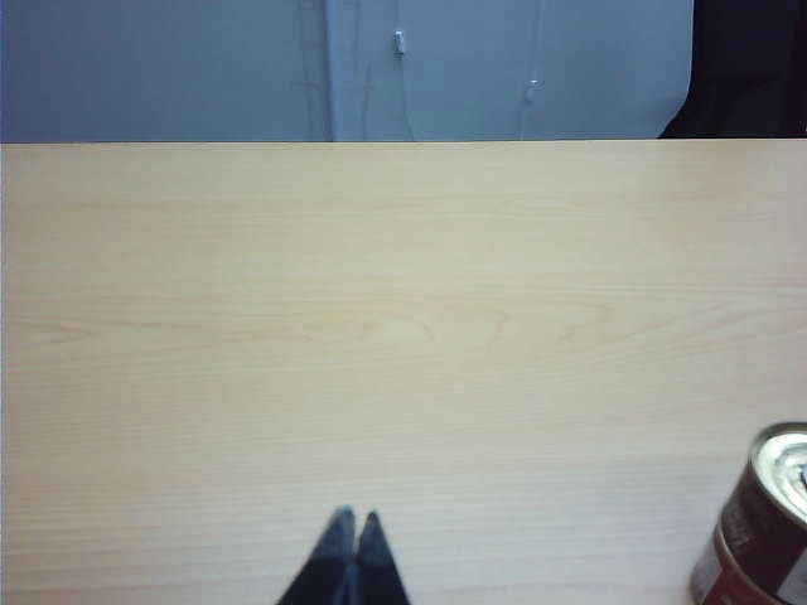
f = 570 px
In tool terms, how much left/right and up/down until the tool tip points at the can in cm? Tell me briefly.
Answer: Approximately 12.1 cm right and 8.9 cm down.
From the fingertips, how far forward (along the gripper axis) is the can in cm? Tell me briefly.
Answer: Approximately 6.2 cm.
